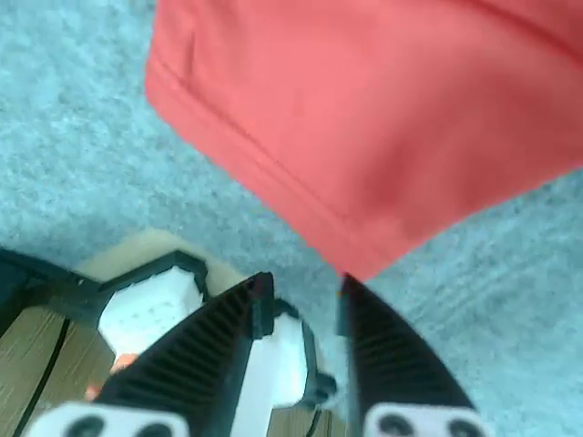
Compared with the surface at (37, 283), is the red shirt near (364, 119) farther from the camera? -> No
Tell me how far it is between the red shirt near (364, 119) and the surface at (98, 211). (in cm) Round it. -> 12cm
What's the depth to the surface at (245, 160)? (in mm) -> 143mm
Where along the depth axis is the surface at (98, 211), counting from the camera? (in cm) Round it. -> 17cm
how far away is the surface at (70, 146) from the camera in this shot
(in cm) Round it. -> 15cm
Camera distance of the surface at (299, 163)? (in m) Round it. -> 0.14m
